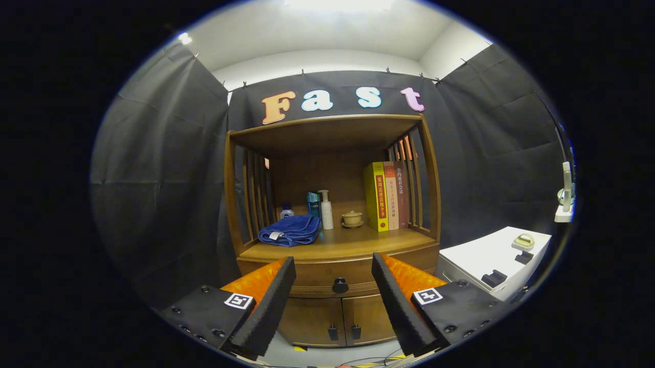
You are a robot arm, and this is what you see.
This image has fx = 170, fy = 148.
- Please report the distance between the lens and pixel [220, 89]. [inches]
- 36.0 in.
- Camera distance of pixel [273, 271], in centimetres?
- 11.1 cm.
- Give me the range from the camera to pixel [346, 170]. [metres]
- 0.751 m.
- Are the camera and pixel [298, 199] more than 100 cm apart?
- No.
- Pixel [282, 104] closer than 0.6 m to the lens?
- No.
